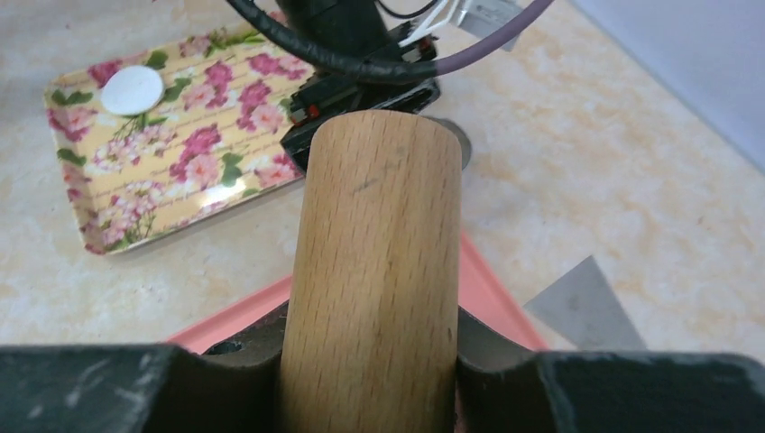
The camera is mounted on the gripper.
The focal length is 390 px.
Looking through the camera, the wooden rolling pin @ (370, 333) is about seven centimetres away.
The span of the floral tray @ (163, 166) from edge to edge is twenty centimetres.
